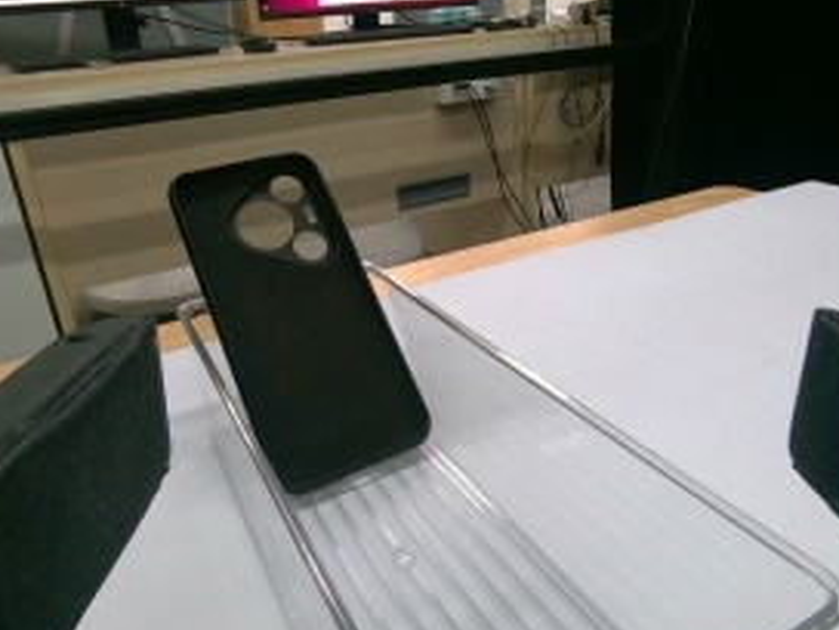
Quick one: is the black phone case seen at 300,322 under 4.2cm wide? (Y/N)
N
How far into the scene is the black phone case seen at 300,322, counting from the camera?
Roughly 12.6in
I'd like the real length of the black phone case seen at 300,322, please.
Roughly 6.5in
